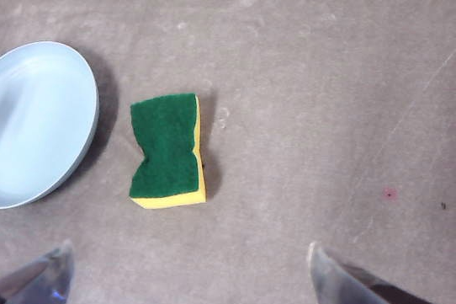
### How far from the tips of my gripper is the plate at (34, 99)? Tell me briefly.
The plate at (34, 99) is 386 millimeters away.

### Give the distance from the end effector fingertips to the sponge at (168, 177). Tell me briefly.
That's about 204 millimeters.

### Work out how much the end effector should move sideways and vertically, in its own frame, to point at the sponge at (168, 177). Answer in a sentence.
The gripper should go 21 millimeters to the left and 46 millimeters down.

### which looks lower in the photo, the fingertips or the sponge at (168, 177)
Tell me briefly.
The fingertips are lower in the photo.

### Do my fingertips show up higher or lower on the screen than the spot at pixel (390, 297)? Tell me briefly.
In the photo, the fingertips appear higher than the spot at pixel (390, 297).

